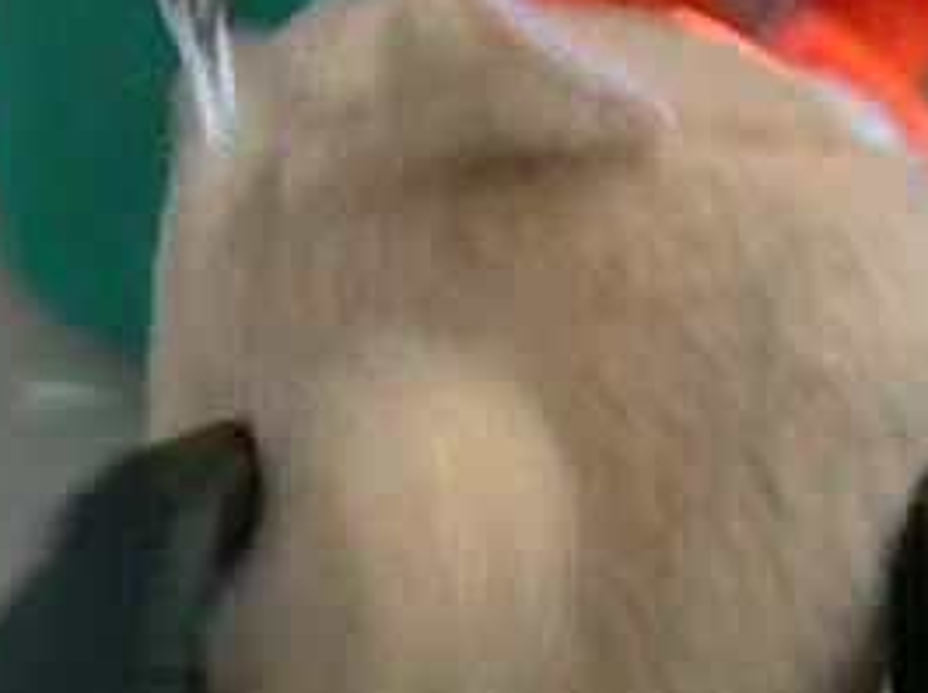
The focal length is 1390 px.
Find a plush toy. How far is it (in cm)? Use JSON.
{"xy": [593, 337], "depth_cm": 8.6}
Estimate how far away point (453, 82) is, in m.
0.09
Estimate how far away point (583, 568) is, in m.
0.09
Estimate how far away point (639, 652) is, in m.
0.08
